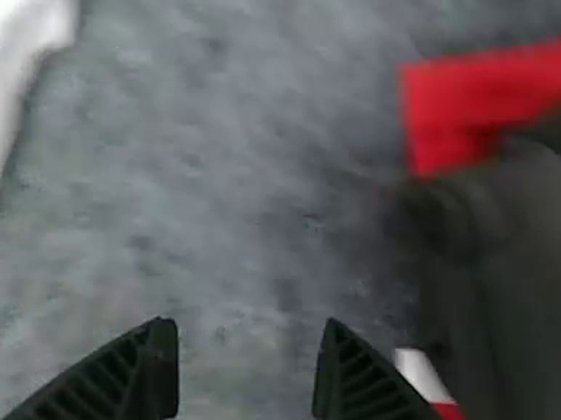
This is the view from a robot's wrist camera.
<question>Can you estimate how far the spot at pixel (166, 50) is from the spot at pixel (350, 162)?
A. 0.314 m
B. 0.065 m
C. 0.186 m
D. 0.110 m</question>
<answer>B</answer>
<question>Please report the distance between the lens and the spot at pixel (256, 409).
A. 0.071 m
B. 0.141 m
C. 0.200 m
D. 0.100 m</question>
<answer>C</answer>
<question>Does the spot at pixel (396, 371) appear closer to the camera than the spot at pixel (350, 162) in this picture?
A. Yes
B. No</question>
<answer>A</answer>
